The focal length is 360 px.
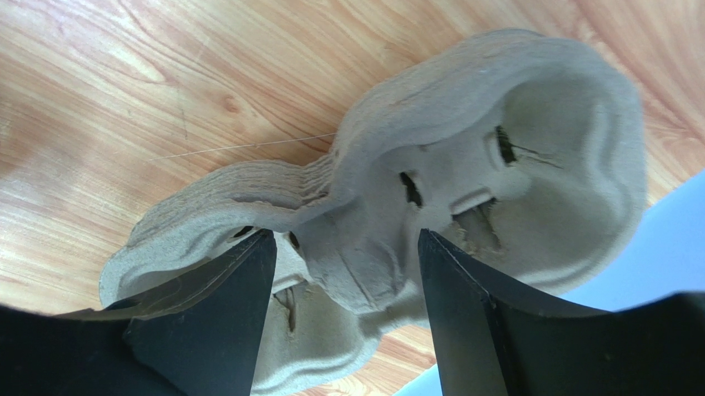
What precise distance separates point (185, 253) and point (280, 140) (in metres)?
0.08

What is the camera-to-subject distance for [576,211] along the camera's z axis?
14.3 centimetres

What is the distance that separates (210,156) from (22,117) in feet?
0.29

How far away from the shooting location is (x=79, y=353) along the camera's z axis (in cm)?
4.7

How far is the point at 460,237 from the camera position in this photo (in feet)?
0.55

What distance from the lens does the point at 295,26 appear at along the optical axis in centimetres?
16.0

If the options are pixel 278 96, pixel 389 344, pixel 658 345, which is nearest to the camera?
pixel 658 345

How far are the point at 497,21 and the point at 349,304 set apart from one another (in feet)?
0.48

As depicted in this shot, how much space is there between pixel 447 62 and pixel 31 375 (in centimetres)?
12.4

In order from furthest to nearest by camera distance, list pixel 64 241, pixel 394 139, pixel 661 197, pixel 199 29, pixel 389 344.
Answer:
1. pixel 389 344
2. pixel 661 197
3. pixel 64 241
4. pixel 199 29
5. pixel 394 139

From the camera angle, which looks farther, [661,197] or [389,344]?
[389,344]

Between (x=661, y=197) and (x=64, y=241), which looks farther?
(x=661, y=197)

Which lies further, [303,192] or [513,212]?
[513,212]

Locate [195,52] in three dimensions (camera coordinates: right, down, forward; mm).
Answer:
(-72, -66, 162)

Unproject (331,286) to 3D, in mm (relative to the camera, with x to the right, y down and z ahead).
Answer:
(-8, 34, 137)

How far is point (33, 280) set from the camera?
0.23 meters

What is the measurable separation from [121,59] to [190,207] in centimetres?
8.3

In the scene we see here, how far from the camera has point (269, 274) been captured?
138mm

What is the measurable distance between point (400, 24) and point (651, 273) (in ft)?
0.93

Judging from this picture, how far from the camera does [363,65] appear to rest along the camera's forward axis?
17.3 cm

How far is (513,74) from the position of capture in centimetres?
11.1

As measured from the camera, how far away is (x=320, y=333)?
6.82 inches

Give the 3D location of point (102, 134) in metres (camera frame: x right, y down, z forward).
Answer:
(-0.127, -0.032, 0.178)
